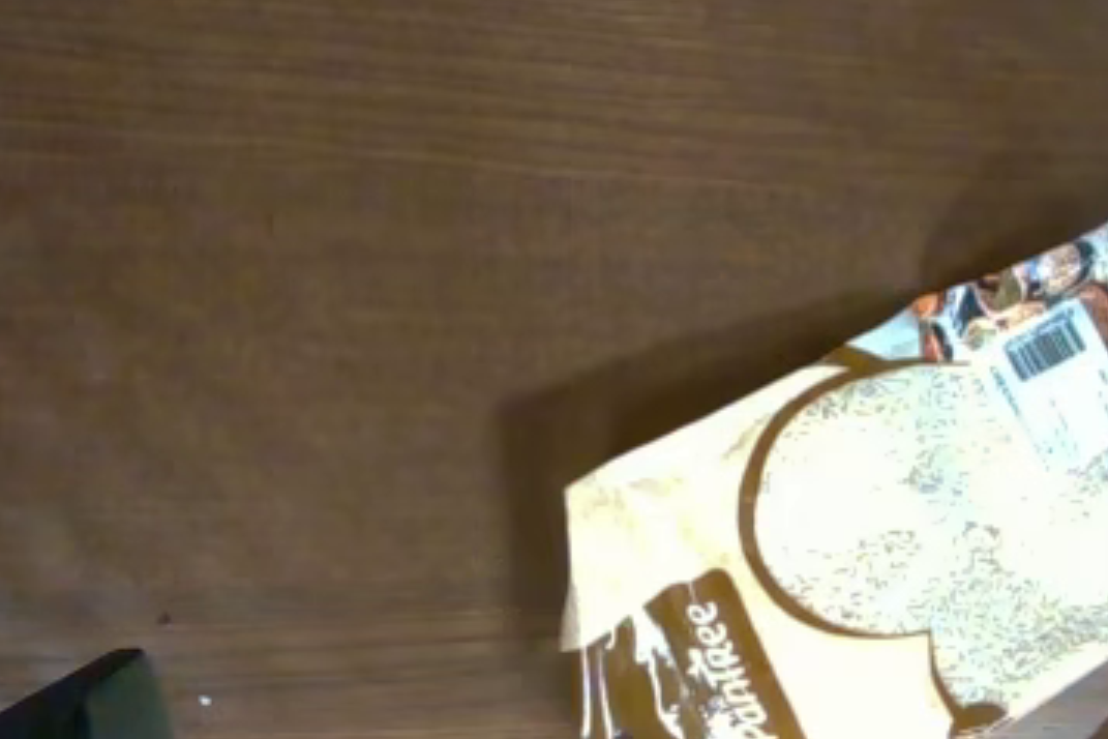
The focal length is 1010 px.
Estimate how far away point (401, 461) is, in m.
0.318
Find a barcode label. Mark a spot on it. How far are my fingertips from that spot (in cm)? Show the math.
Where the fingertips would meet: pixel (663, 700), depth: about 9.5 cm
Barcode label: pixel (1047, 346), depth: about 33.2 cm
Forward = object depth - fingertip depth = 33.2 - 9.5 = 23.7 cm
Right of the fingertips: about 12.4 cm
Down from the fingertips: about -3.3 cm
Straight-line distance = sqrt(forward^2 + right^2 + down^2) = sqrt(23.7^2 + 12.4^2 + (-3.3)^2) = 27.0 cm
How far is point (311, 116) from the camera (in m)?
0.308
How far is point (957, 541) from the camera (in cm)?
33.0
